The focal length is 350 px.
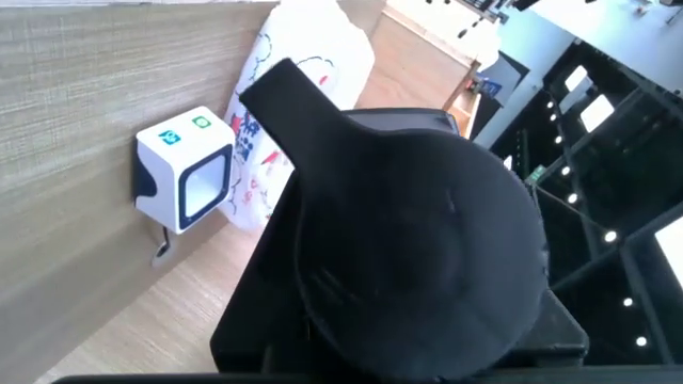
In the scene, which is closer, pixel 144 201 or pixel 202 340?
pixel 144 201

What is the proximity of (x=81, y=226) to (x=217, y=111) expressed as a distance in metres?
0.19

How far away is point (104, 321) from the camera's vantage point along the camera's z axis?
49.5cm

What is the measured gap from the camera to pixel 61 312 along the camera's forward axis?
400mm

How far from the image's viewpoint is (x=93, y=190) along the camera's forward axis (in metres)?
0.33

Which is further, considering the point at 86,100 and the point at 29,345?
the point at 29,345

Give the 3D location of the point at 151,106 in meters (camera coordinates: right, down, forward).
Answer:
(-0.180, -0.081, 0.326)

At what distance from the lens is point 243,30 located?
0.38 metres

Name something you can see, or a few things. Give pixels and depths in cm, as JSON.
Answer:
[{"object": "scanner", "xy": [187, 171], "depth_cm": 34.8}]

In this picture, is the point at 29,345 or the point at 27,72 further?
the point at 29,345

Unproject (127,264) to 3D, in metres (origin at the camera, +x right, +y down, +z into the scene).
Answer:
(-0.290, 0.098, 0.468)

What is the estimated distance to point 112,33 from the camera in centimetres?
24.7

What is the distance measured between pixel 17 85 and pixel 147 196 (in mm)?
180

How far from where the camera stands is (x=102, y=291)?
0.45 meters

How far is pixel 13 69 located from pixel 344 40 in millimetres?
298

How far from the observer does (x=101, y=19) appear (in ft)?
0.77

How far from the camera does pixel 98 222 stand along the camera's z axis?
1.193ft

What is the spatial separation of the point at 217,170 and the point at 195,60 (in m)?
0.12
